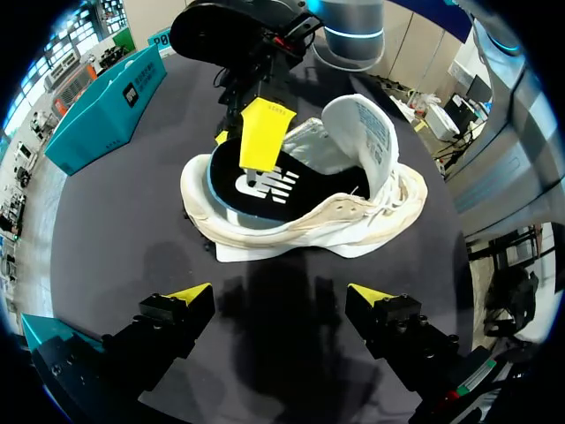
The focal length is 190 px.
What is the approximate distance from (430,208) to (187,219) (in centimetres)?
37.9

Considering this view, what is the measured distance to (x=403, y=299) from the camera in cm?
6.5

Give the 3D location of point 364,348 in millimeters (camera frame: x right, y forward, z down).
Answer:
(104, 172, 165)

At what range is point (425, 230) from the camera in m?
0.228

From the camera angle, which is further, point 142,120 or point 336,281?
point 142,120

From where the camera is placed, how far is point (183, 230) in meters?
0.223

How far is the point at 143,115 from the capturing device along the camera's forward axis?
1.057 ft

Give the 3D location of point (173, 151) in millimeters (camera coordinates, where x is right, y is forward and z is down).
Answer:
(-186, 272, -112)

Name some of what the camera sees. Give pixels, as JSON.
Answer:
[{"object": "shoe", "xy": [353, 229]}, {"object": "black insole", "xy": [265, 190]}]

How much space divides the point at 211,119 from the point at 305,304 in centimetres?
33.9

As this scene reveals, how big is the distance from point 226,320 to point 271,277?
75 millimetres

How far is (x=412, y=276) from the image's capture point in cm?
20.4

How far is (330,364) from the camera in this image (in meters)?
0.166

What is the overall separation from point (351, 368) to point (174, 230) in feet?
0.967

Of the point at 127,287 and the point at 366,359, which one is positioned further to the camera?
the point at 127,287

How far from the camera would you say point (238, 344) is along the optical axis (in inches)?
6.90

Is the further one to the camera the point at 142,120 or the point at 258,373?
the point at 142,120

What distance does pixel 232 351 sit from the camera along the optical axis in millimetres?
171
